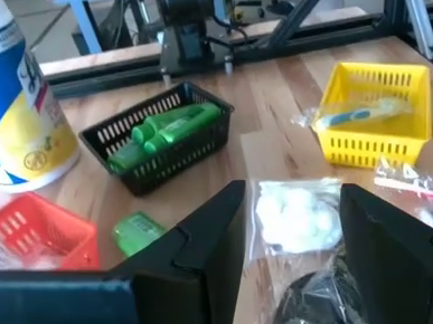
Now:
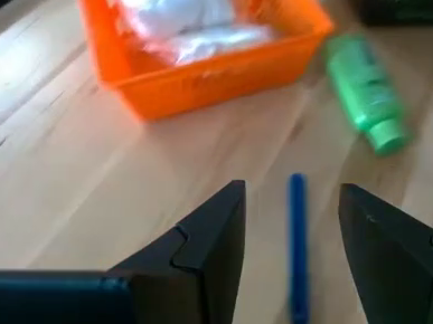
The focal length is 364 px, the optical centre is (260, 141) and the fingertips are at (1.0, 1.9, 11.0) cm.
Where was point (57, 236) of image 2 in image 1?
out of view
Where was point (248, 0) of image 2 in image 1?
[35, 237]
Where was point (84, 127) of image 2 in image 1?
out of view
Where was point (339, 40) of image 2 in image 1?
[120, 225]
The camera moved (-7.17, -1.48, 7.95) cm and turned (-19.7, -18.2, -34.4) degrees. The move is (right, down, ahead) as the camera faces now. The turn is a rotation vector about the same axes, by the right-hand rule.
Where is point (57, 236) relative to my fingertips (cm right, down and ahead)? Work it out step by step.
Match in image 1: out of view, so can't triangulate
Depth by eye ≈ 20.8 cm
Right of the camera ≈ -11.8 cm
Down from the camera ≈ 5.5 cm
Offset = (right, down, depth) - fingertips = (-11.8, 5.5, 20.8) - (1.0, 1.9, 11.0) = (-12.8, 3.6, 9.8) cm
Between the fingers? no
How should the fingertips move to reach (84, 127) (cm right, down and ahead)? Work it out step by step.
Match in image 1: out of view, so can't triangulate
Depth by eye ≈ 25.0 cm
Right of the camera = (x - centre x) × depth / focal length = (84 - 260) × 25.0 / 364 = -12.1 cm
Down from the camera = (y - centre y) × depth / focal length = (127 - 141) × 25.0 / 364 = -1.0 cm
Offset = (right, down, depth) - fingertips = (-12.1, -1.0, 25.0) - (1.0, 1.9, 11.0) = (-13.1, -2.9, 14.0) cm
Between the fingers? no
